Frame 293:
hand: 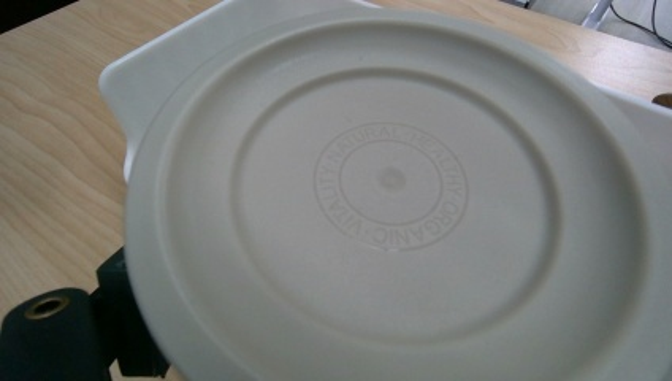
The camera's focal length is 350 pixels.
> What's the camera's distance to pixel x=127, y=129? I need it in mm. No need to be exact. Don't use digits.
one hundred sixty-seven millimetres
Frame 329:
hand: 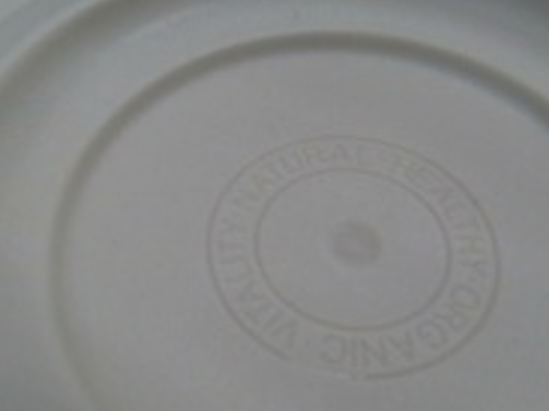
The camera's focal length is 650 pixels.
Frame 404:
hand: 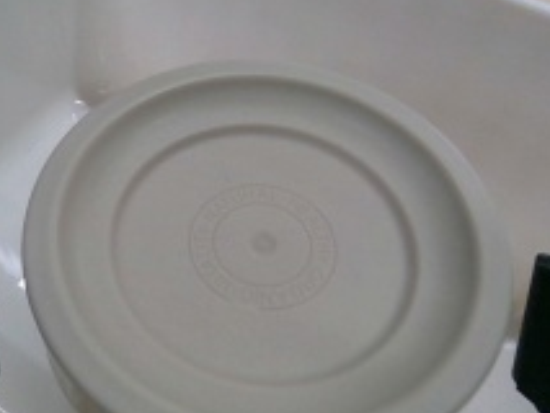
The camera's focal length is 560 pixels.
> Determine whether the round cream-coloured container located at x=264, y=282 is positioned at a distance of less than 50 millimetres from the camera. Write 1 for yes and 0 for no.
0
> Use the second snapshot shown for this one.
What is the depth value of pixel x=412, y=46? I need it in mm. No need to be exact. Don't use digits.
one hundred three millimetres
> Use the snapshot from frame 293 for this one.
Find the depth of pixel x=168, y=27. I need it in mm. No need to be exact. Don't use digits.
three hundred thirty-eight millimetres
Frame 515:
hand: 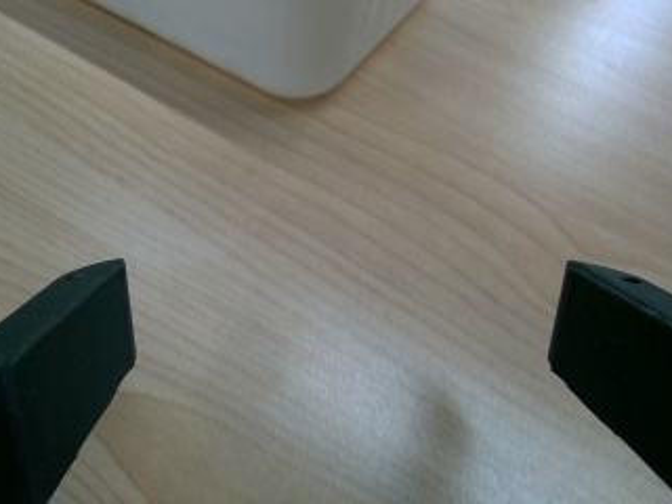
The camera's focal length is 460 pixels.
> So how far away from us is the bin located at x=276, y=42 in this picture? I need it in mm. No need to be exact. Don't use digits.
one hundred forty-three millimetres
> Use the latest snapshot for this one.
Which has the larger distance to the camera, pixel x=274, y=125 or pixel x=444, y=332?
pixel x=274, y=125
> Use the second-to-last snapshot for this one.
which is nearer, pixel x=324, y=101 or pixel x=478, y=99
pixel x=324, y=101
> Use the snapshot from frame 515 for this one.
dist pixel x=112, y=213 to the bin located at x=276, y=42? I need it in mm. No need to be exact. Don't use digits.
seventy-five millimetres
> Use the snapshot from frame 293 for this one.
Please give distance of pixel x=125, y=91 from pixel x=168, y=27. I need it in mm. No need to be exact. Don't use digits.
two hundred twenty-two millimetres
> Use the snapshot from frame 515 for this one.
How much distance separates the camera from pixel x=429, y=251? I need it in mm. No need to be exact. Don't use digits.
one hundred forty-nine millimetres
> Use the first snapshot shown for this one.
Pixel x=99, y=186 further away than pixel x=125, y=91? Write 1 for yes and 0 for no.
1
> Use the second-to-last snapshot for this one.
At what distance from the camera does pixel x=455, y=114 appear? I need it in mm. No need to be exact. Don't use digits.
one hundred sixty-three millimetres
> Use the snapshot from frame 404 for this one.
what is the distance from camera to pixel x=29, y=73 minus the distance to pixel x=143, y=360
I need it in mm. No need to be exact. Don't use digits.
one hundred sixteen millimetres
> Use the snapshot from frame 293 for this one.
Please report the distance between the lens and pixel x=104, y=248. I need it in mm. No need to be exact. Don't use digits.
two hundred three millimetres
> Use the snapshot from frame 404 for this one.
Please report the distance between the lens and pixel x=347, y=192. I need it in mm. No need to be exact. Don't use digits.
one hundred five millimetres
